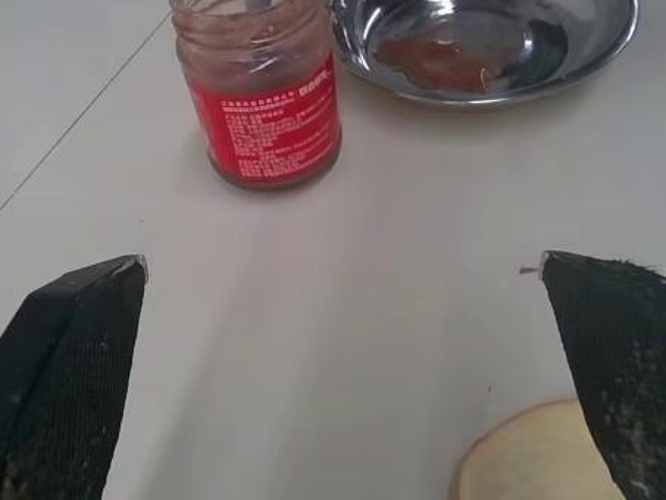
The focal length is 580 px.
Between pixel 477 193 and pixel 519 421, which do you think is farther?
pixel 477 193

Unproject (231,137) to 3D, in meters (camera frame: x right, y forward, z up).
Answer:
(-0.039, 0.217, 0.043)

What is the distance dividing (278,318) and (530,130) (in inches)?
5.28

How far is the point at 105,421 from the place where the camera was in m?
0.078

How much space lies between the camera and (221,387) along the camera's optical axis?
0.631ft

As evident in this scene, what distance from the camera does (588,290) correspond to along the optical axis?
8.9cm

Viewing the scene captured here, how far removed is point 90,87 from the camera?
301 millimetres

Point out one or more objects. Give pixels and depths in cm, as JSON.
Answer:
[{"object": "reddish jam", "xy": [269, 144], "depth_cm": 21.7}, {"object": "open jam jar", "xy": [259, 68], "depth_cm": 19.1}]

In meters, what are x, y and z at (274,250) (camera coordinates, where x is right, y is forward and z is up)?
(-0.023, 0.224, 0.000)

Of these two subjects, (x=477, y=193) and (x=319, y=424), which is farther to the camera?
(x=477, y=193)

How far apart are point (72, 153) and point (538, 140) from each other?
0.697 feet

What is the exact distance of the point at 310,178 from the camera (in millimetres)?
239

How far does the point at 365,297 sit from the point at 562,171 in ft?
0.315

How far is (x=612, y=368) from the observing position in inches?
3.24

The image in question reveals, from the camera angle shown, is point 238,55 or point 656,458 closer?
point 656,458

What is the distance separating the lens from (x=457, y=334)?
0.641ft

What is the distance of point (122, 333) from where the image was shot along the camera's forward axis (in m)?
0.087

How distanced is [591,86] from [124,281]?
0.240 metres
